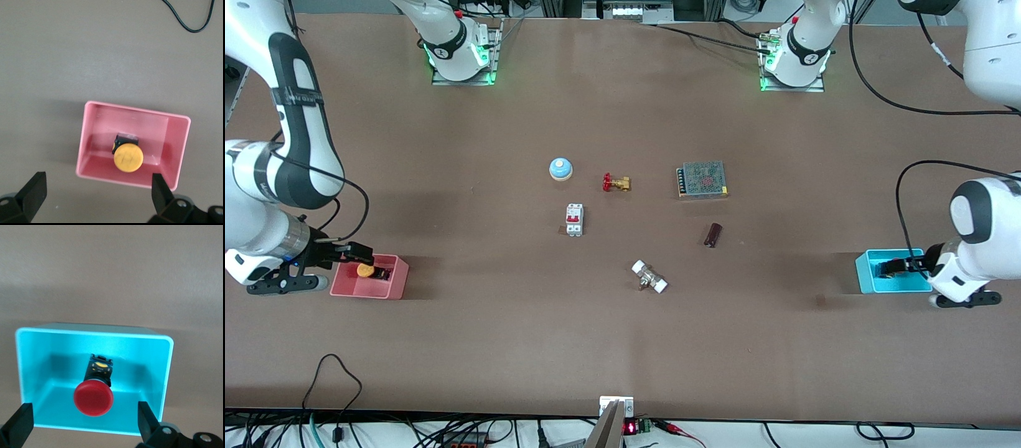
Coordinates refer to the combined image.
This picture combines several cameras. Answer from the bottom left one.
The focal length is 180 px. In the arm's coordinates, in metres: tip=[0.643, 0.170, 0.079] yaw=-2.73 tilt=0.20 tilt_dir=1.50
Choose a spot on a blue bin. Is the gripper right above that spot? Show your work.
Blue bin: pixel (166, 364)
Where the gripper would land: (87, 401)
Error right in the image ≈ 0.073 m
Error up in the image ≈ 0.036 m
Image right, in the arm's axes = (cos(yaw), sin(yaw)) = (cos(-2.73), sin(-2.73)) = (-0.916, -0.400)
Image up, in the arm's axes = (-sin(yaw), cos(yaw)) = (0.400, -0.916)
Move = error right × image right + error up × image up = 0.073 × (-0.916, -0.400) + 0.036 × (0.400, -0.916) = (-0.052, -0.062) m
Target = tip + move = (0.643, 0.170) + (-0.052, -0.062) = (0.591, 0.108) m
Distance to move = √((-0.052)² + (-0.062)²) = 0.081 m
Lined up (within 0.02 m)? 0.081 ≥ 0.02, so no
